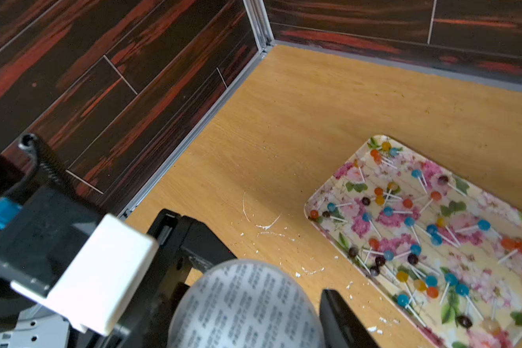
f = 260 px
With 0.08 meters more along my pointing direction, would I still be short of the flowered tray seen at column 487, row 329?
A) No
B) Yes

B) Yes

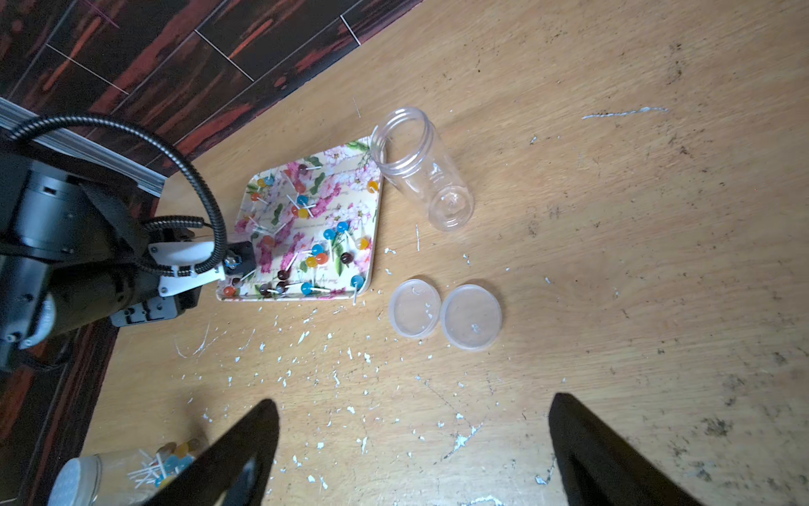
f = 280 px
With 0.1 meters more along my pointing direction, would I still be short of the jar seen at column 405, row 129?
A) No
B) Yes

B) Yes

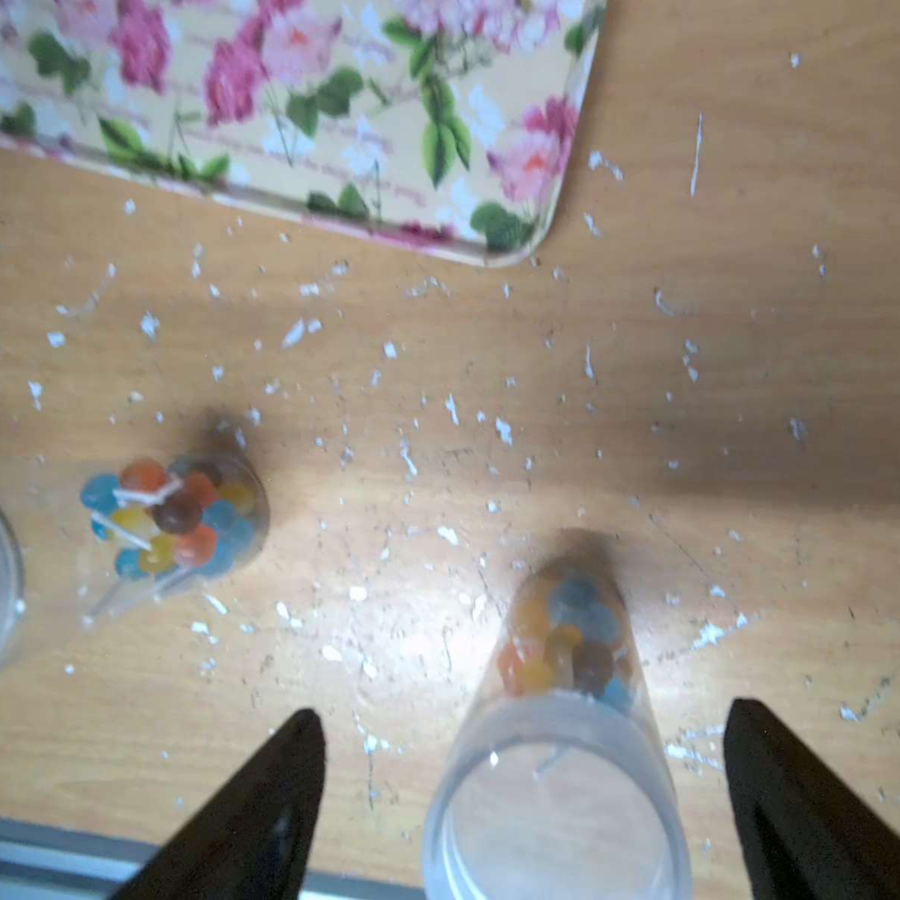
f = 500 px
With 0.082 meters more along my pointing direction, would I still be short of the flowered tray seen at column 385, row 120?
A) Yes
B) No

A) Yes

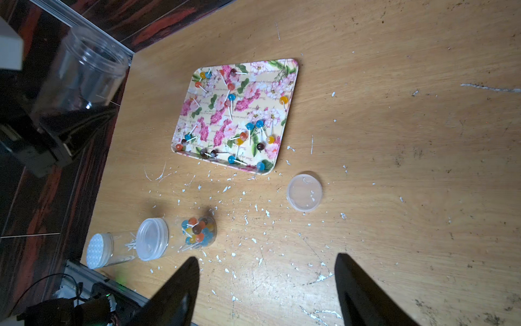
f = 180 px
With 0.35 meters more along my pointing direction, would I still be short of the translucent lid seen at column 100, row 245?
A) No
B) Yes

A) No

